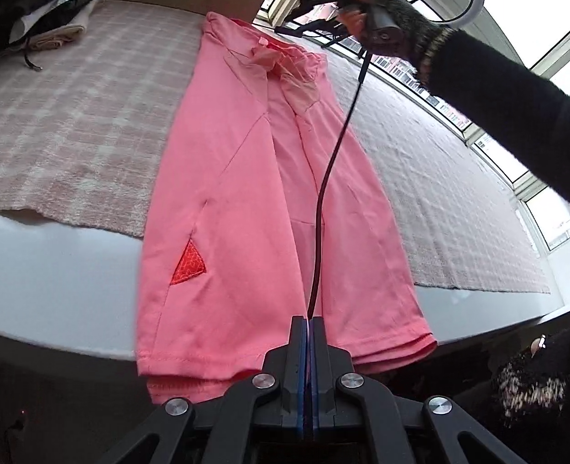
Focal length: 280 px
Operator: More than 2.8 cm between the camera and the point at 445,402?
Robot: Yep.
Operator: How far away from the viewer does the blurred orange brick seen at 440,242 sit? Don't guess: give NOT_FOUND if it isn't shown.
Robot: NOT_FOUND
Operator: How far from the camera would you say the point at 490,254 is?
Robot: Approximately 46.9 cm.
